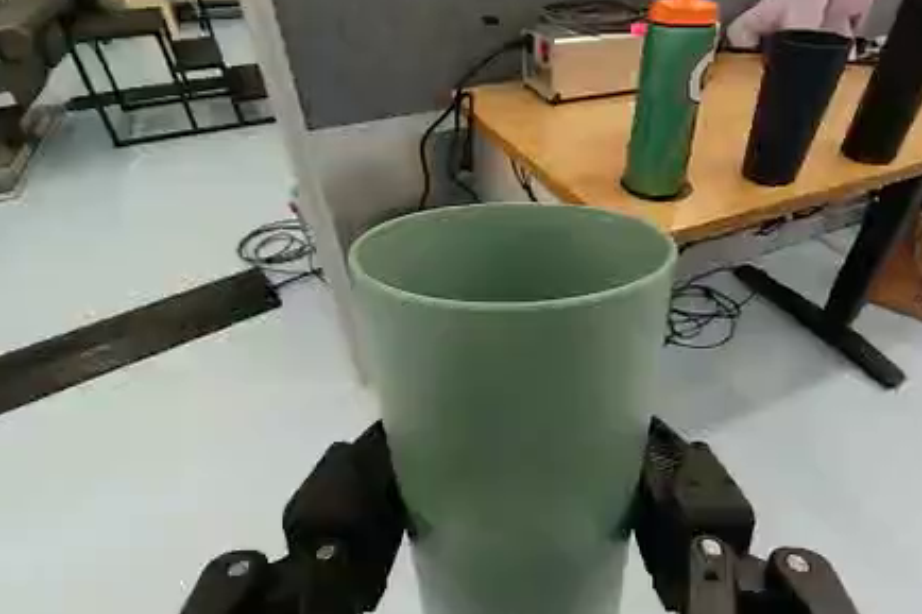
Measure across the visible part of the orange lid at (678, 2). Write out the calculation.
True size ≈ 6.0 cm
Opposite edges: (653, 2), (714, 2)
Apparent size = 714 − 653 = 61 px
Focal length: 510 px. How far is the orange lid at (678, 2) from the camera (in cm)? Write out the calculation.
Distance = focal length × true size ÷ apparent size = 510 × 6.0 ÷ 61 = 50.2 cm
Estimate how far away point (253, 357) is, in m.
1.333
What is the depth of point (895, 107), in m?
0.644
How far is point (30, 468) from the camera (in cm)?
107.2
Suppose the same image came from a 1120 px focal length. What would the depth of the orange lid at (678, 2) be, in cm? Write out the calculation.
Distance = focal length × true size ÷ apparent size = 1120 × 6.0 ÷ 61 = 110.2 cm
